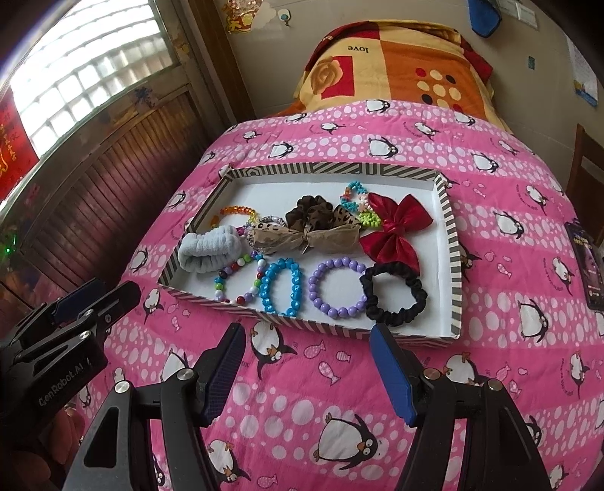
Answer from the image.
Planning a pinch grasp on the pale blue wristband: how wide is it (millimeters)? Answer in a sentence.
=> To grasp the pale blue wristband, the gripper must open about 51 millimeters.
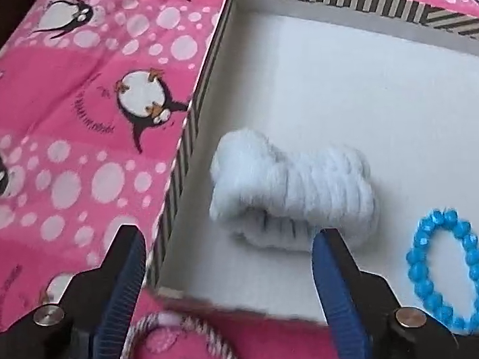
Planning a pinch grasp on the pale blue fluffy scrunchie: how wide is it (millimeters)? Answer in a sentence.
=> To grasp the pale blue fluffy scrunchie, the gripper must open about 48 millimeters.
